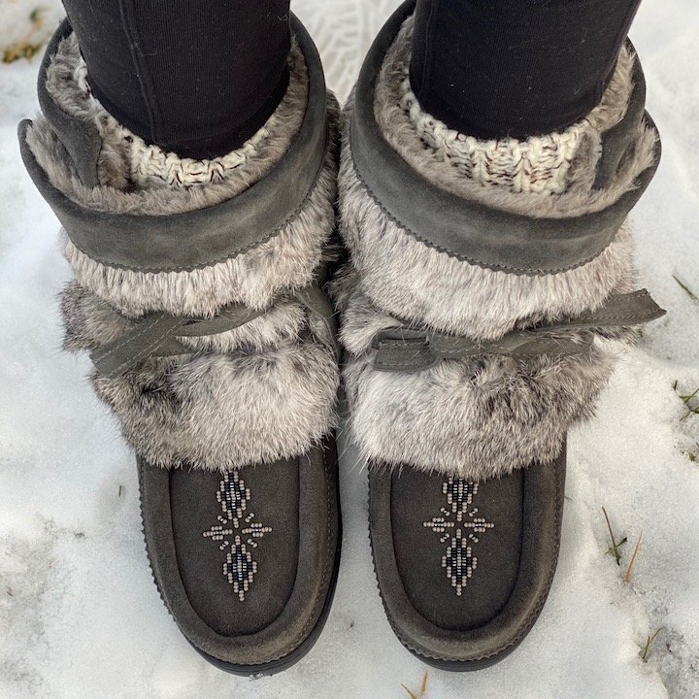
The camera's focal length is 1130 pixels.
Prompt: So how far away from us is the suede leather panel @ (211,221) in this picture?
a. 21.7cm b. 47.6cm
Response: b. 47.6cm

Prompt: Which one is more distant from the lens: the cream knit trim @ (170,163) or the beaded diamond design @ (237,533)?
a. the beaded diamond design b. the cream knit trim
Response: a. the beaded diamond design

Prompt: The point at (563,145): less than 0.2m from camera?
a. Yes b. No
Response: b. No

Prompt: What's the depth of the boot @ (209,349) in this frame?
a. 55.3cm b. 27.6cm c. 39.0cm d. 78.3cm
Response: a. 55.3cm

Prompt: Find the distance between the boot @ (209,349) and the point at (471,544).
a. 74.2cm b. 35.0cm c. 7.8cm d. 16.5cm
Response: d. 16.5cm

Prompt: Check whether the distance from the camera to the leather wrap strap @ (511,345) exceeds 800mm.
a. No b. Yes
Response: a. No

